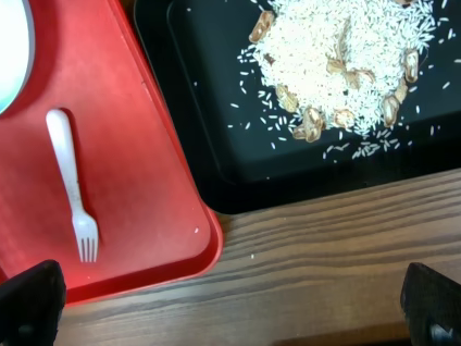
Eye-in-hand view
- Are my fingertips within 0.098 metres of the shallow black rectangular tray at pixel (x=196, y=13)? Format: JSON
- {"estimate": false}
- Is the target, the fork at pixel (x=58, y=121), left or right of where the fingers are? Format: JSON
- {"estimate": "left"}
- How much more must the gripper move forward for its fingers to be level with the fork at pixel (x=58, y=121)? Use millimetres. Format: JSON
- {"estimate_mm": 233}
